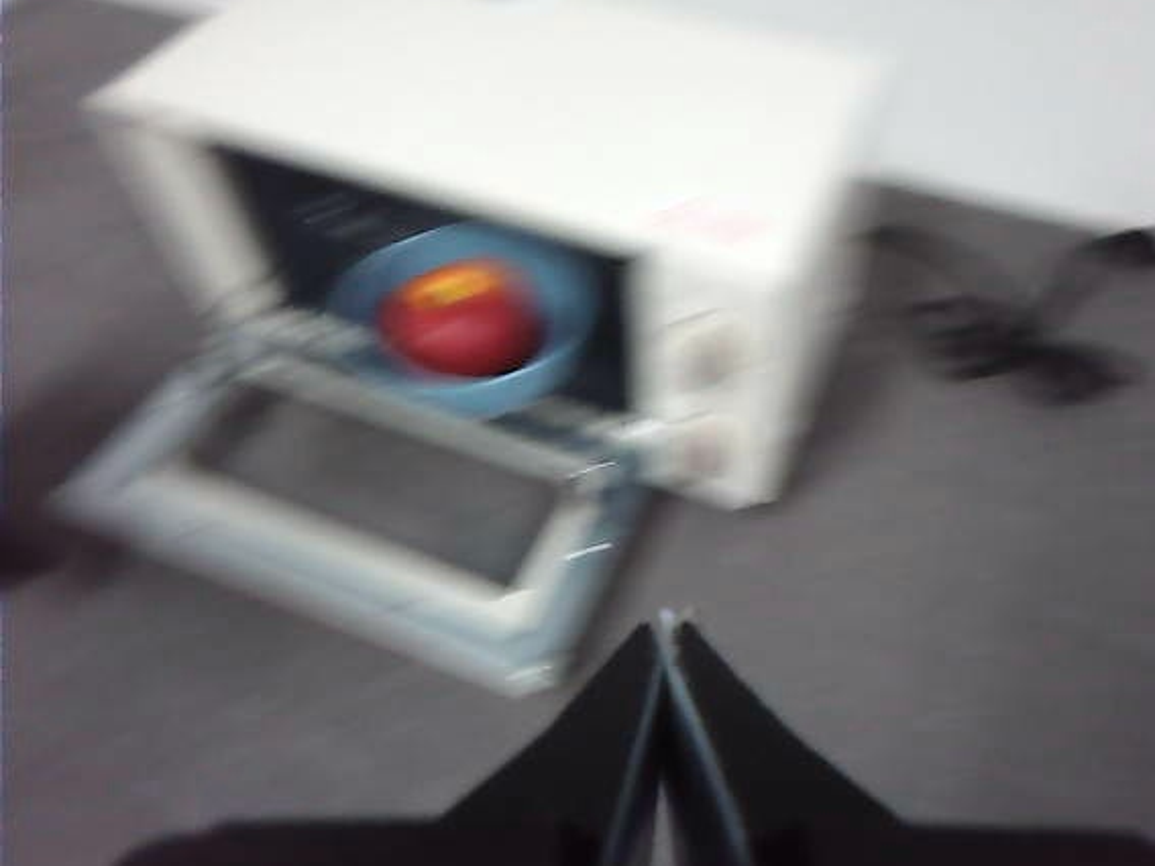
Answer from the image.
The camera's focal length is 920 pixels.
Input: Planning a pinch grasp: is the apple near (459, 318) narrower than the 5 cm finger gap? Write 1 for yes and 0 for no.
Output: 0
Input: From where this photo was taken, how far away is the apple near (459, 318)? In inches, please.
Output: The depth is 17.9 in.
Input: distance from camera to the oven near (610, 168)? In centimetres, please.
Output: 43.9 cm, roughly.
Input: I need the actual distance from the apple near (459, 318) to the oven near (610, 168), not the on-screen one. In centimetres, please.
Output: It's about 10.4 cm.
